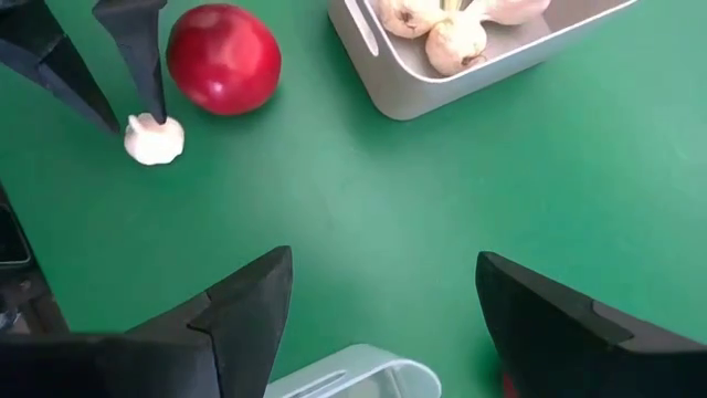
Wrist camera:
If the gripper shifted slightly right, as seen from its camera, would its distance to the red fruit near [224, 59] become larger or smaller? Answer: larger
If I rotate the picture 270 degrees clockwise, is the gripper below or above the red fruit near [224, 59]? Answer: above
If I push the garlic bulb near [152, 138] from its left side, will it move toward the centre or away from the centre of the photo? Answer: toward the centre
